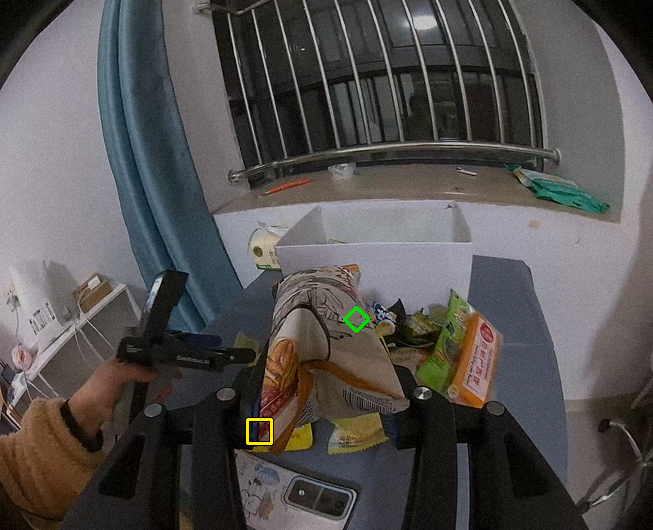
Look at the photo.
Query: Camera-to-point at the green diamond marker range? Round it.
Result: 10 cm.
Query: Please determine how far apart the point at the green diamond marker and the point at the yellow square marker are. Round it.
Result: 5 cm.
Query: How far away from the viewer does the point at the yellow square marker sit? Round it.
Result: 7 cm.
